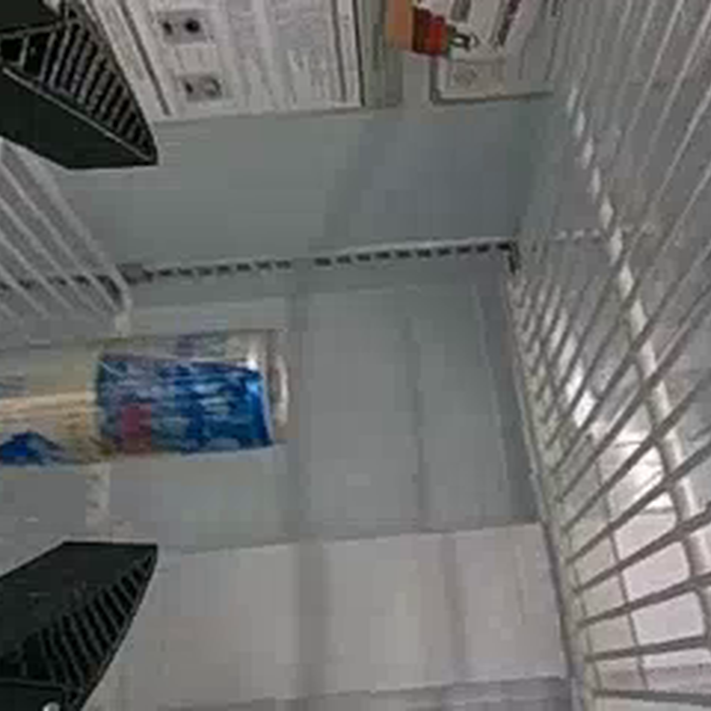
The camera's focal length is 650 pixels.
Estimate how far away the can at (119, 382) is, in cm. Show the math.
Real size ≈ 4.6 cm
Opposite edges: (116, 342), (126, 455)
Size in pixels = √((126 − 116)² + (455 − 342)²) = 113 px
Distance = focal length × real size / size in pixels = 650 × 4.6 / 113 = 26.5 cm
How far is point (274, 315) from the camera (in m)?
0.474
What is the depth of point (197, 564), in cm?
38.2
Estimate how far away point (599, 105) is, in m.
0.268
